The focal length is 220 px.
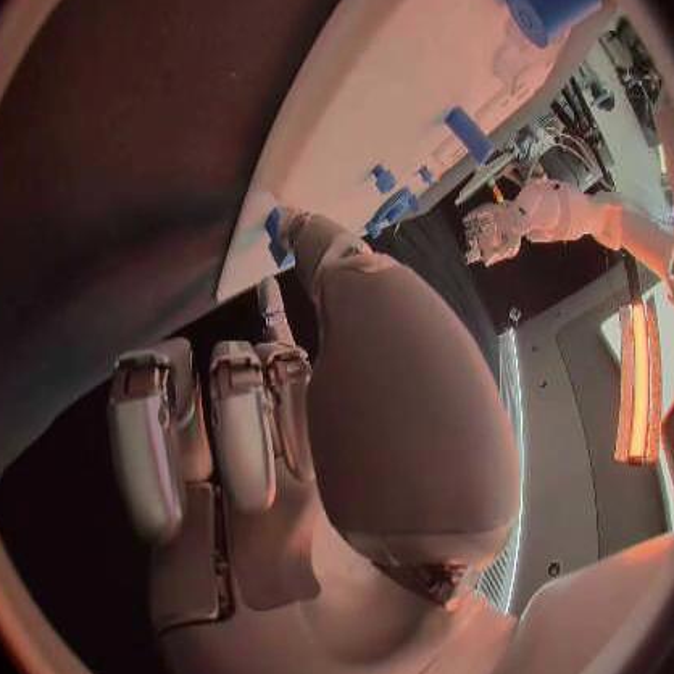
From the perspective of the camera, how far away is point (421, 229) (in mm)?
1550

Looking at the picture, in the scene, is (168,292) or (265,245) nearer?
(168,292)

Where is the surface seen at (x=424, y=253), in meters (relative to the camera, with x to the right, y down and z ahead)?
(0.629, -0.468, 1.434)

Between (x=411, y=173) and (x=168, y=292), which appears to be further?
(x=411, y=173)

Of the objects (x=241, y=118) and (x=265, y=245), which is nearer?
(x=241, y=118)

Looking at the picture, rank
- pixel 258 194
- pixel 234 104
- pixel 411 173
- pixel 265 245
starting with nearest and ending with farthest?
pixel 234 104, pixel 258 194, pixel 265 245, pixel 411 173

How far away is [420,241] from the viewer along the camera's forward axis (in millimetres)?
1455

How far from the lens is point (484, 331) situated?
1.995 m

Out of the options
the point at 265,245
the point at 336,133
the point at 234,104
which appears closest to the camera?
the point at 234,104

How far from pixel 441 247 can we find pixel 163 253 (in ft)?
6.607

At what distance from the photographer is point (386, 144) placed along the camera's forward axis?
0.364 feet

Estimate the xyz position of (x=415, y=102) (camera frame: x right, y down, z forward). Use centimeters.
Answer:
(4.3, -10.0, 8.5)

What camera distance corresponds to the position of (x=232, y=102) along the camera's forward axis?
0.056 m

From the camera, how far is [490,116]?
0.175 m

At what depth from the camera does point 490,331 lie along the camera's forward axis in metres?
2.191

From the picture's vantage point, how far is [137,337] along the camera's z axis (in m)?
0.129

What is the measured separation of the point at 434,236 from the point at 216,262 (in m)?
1.942

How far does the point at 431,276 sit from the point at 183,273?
1.511 metres

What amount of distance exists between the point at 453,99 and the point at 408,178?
14.1cm

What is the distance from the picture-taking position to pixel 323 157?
0.089 meters

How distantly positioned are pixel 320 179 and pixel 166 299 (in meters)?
0.122

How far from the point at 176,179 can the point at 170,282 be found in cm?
6.9

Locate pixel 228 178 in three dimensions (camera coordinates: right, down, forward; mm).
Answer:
(-53, -61, 86)
